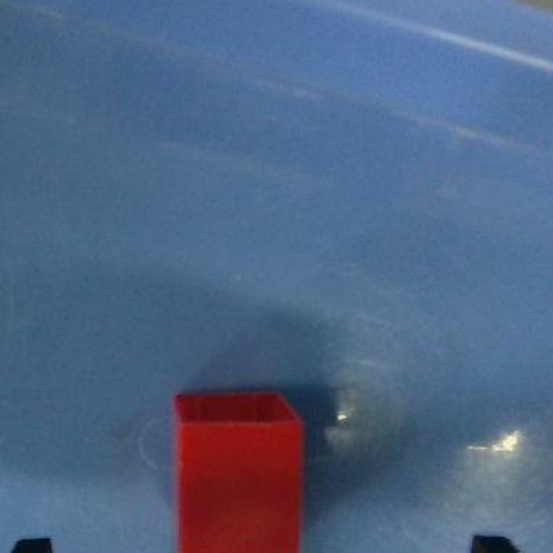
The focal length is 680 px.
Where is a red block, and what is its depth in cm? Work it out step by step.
Pixel: (239, 442)
Edge pixels: (178, 507), (301, 505)
Size in pixels = sqrt((301 - 178)**2 + (507 - 505)**2) = 123 px
Actual size ~ 3.2 cm
Distance from the camera = focal length * actual size / size in pixels = 680 * 3.2 / 123 = 17.7 cm
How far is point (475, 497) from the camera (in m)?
0.213
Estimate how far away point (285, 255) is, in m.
0.200
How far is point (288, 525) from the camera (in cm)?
17.5
